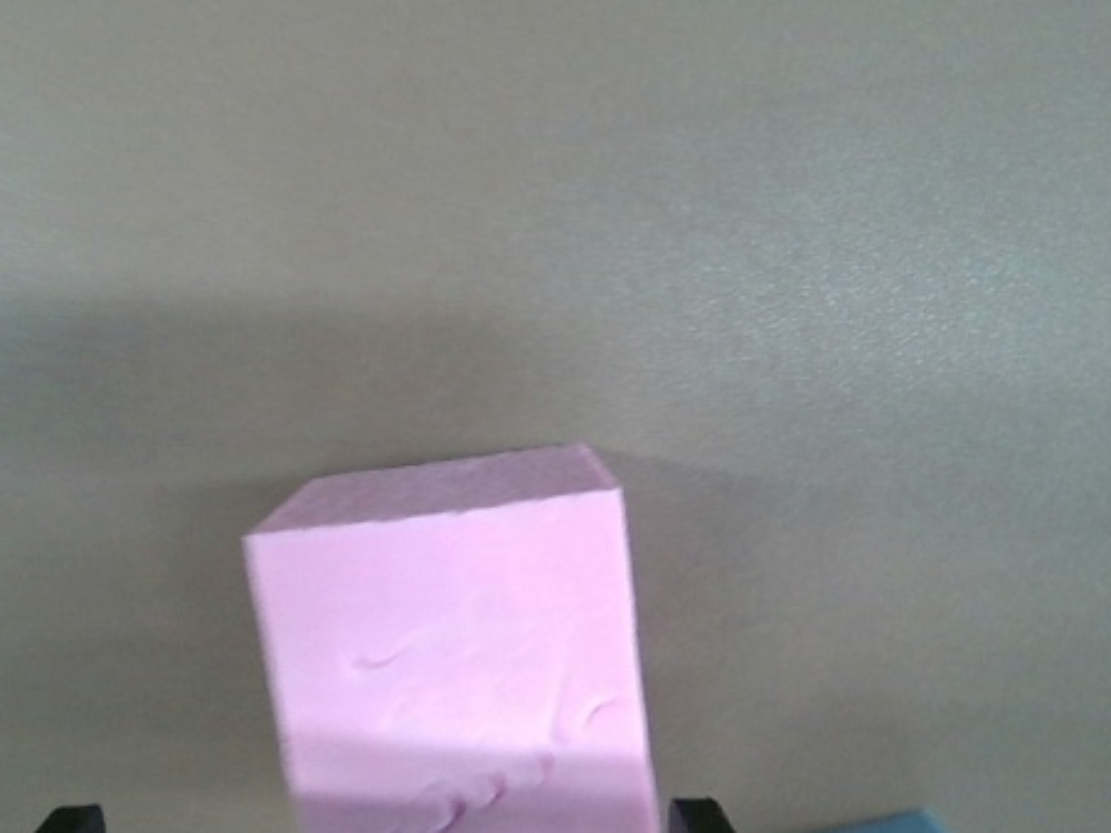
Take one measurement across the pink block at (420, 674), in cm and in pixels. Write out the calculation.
Actual size ≈ 6.0 cm
Endpoints: (270, 691), (637, 650)
Size in the image = sqrt((637 - 270)^2 + (691 - 650)^2) = 369 px
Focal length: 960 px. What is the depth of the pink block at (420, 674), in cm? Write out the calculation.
Depth = focal length * actual size / size in the image = 960 * 6.0 / 369 = 15.6 cm
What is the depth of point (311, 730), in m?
0.156
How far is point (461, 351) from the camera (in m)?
0.205
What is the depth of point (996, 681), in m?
0.212
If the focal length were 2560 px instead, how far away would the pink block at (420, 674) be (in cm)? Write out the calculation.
Depth = focal length * actual size / size in the image = 2560 * 6.0 / 369 = 41.6 cm
